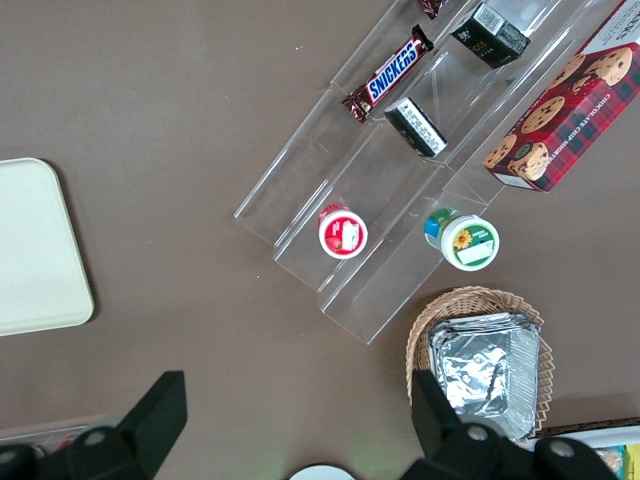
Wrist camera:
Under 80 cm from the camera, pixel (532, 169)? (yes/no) Yes
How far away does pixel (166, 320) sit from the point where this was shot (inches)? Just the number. 24.8
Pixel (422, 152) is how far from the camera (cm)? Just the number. 44.2
